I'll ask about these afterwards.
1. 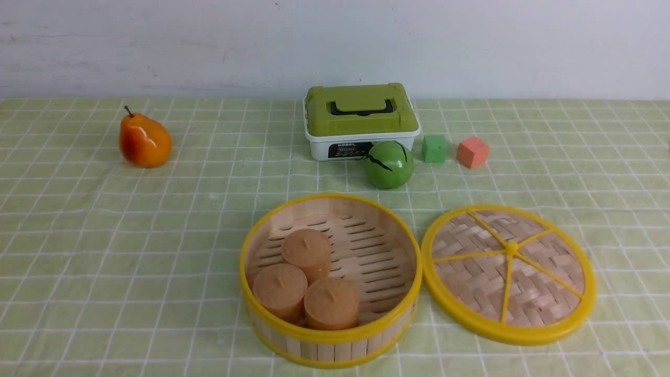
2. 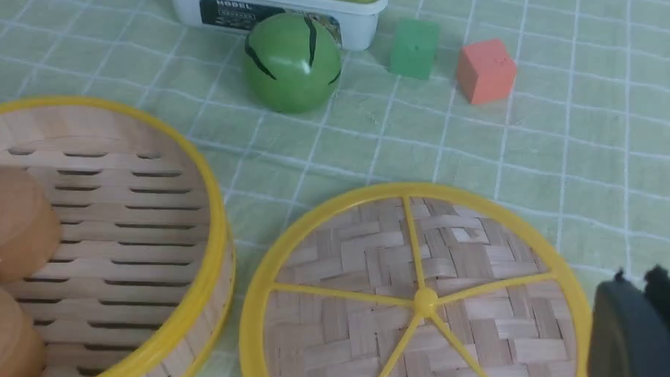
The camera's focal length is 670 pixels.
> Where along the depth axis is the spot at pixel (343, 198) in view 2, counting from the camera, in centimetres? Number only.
47.7
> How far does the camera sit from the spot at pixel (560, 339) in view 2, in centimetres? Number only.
40.8
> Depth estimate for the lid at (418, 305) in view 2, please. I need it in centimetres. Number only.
39.7
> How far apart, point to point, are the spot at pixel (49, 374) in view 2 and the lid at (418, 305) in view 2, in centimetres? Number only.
21.2
